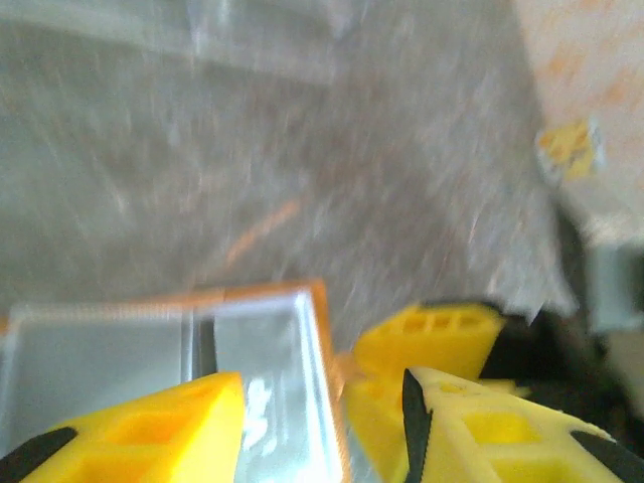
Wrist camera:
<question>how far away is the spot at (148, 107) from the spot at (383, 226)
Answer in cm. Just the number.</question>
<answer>15.8</answer>
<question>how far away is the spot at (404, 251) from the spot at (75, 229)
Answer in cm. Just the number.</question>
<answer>19.9</answer>
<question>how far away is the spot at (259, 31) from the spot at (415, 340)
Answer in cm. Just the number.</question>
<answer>18.1</answer>
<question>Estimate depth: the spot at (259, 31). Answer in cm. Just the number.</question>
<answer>21.6</answer>
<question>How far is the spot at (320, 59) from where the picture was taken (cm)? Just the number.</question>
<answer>24.8</answer>
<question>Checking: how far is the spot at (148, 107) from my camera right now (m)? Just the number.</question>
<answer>0.166</answer>
